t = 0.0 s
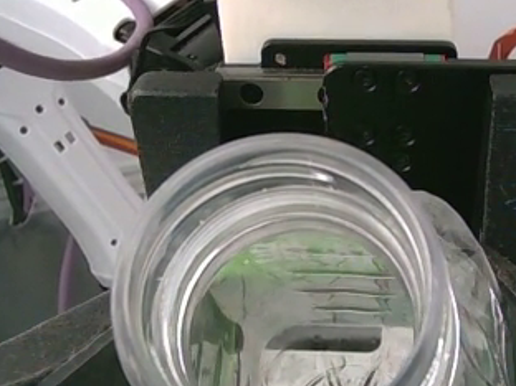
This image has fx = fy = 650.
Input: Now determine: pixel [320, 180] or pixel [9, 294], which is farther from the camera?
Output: pixel [9, 294]
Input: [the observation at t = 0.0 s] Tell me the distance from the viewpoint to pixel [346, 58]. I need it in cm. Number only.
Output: 15.7
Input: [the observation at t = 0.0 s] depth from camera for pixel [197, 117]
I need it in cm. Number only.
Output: 15.3
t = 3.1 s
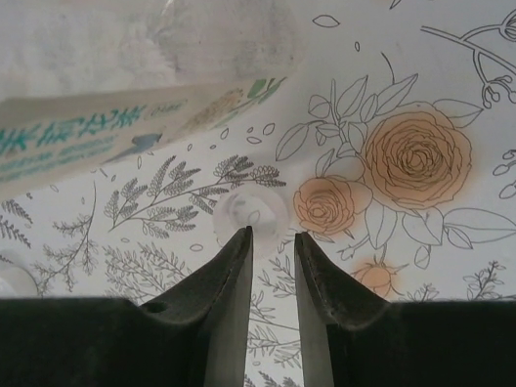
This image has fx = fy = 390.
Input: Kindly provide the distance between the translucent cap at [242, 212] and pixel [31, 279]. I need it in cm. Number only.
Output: 17.9
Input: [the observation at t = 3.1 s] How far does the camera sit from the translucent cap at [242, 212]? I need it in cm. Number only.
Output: 18.1
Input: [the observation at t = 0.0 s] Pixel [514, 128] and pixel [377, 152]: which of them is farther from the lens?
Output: pixel [377, 152]
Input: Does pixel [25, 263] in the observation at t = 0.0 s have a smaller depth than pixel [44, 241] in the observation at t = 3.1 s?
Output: No
